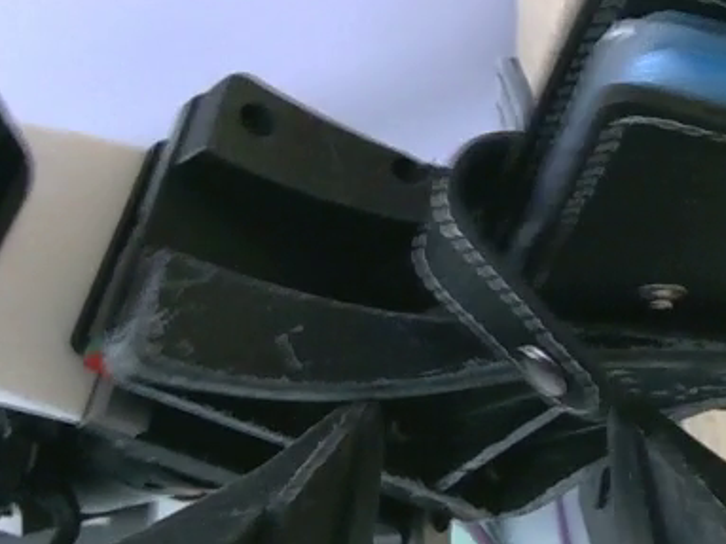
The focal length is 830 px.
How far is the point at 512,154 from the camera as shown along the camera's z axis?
0.131 m

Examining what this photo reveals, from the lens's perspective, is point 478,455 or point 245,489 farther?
point 478,455

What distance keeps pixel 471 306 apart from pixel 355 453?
0.110 feet

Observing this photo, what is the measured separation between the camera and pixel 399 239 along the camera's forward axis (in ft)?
0.560

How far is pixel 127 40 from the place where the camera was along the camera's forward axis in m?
0.671

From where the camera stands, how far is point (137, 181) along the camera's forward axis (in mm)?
169

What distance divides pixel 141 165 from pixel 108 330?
3.7 centimetres

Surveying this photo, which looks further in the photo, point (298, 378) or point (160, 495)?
point (160, 495)

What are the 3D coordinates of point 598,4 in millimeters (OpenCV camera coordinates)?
(31, -35, 103)

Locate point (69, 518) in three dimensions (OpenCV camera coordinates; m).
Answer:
(-0.071, 0.060, 0.220)

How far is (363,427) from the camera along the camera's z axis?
0.416 ft

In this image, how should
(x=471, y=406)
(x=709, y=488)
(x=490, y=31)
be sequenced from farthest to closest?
(x=490, y=31)
(x=471, y=406)
(x=709, y=488)

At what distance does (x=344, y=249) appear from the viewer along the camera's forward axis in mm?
172

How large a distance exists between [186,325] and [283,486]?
0.158 ft

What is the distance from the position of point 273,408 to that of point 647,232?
77 mm

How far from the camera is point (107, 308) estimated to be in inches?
6.03

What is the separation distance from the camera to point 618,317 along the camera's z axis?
0.474ft

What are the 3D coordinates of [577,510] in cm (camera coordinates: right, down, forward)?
(12.8, 14.3, 48.3)

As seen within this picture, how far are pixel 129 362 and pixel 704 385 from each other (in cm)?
10.3

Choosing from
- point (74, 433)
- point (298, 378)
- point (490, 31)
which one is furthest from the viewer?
point (490, 31)

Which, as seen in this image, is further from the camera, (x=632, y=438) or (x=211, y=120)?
(x=211, y=120)

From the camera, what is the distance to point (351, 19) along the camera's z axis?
25.69 inches
